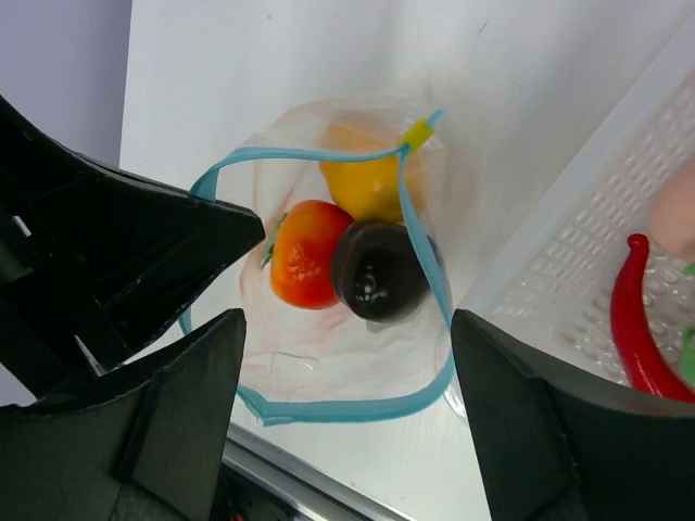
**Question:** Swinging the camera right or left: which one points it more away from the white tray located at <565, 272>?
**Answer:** left

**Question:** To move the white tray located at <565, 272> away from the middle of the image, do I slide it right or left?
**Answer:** right

